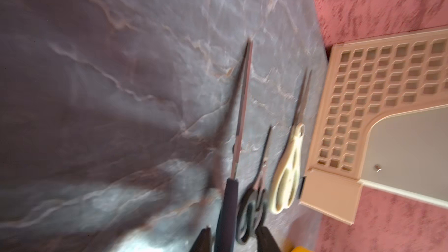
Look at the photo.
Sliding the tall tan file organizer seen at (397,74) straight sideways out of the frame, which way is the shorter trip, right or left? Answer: right
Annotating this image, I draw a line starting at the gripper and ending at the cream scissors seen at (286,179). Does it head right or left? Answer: right
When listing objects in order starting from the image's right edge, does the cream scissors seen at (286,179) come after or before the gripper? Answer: before
